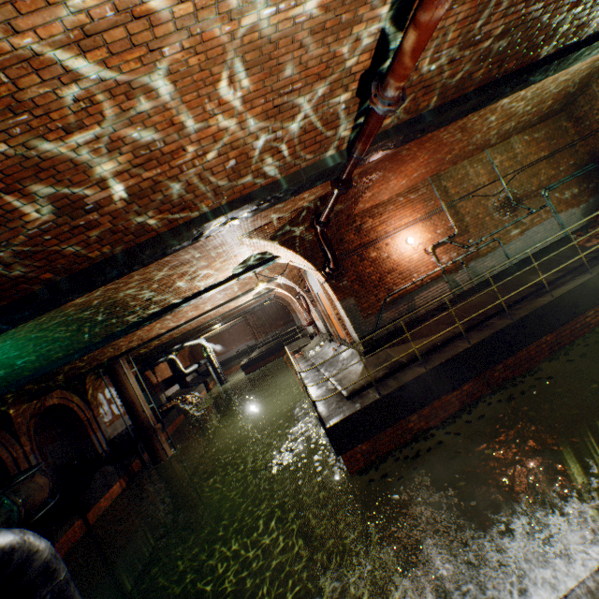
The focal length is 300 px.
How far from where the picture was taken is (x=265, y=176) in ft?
13.4

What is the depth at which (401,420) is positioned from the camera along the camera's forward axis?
22.6 ft

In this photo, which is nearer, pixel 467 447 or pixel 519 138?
pixel 467 447

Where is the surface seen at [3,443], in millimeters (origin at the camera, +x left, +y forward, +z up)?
(12085, 12219, -5861)

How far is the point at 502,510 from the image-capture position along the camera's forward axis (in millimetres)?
6973

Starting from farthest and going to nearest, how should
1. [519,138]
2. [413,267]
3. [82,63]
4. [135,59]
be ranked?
[519,138]
[413,267]
[135,59]
[82,63]

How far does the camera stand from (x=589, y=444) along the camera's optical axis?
7273 mm

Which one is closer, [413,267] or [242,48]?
[242,48]

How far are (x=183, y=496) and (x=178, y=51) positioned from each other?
60.0 ft

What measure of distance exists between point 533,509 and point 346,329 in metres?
6.50

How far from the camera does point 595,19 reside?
15.0 ft

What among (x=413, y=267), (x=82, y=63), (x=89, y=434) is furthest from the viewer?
(x=89, y=434)

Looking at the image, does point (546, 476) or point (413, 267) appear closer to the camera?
point (546, 476)

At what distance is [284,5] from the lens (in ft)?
7.45

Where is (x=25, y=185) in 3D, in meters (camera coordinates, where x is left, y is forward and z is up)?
(2.40, 2.62, 1.00)

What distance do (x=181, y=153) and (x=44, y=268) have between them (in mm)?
2233

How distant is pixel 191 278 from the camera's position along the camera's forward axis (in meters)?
8.00

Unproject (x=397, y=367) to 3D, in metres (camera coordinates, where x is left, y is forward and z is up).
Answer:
(-2.54, 7.78, -1.76)

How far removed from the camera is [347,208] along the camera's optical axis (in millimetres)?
8117

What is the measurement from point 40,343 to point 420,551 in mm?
10061

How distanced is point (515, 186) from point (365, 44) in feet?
31.8

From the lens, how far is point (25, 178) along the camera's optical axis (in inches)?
101

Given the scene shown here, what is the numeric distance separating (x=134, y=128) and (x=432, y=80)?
12.4 ft
